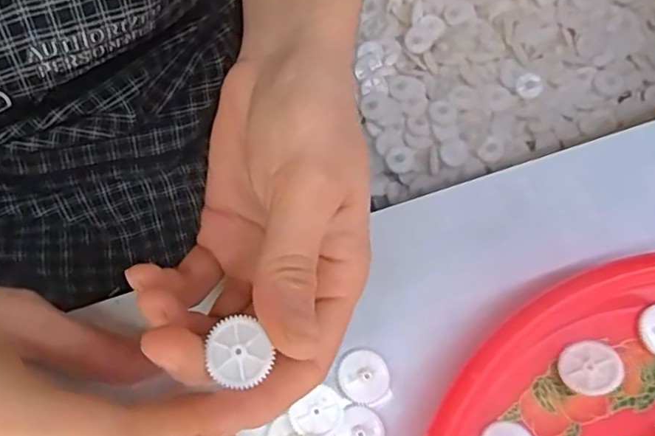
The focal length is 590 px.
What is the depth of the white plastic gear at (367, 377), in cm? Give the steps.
Opposite edges: (364, 348), (364, 405)
True span ~ 2.3 cm
Span in the image = 405 - 348 = 57 px
Depth = focal length * true span / span in the image = 590 * 2.3 / 57 = 23.8 cm
